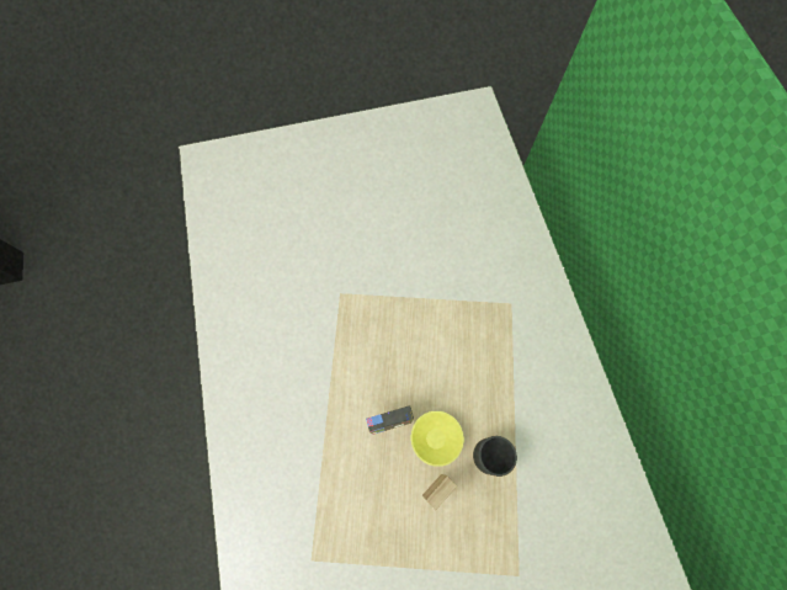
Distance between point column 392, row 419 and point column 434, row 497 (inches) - 4.8 in
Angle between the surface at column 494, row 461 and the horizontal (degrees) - 0 degrees
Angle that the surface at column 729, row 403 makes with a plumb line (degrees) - 0 degrees
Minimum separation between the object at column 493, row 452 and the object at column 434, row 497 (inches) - 2.0 in
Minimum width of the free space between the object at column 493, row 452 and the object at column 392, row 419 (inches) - 4.4 in
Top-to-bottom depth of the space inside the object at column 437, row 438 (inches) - 1.0 in
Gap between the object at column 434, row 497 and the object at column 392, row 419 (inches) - 3.7 in
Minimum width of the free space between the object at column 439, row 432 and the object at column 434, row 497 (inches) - 0.5 in
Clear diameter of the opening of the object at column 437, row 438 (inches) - 3.2 in
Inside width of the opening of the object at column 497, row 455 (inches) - 2.1 in
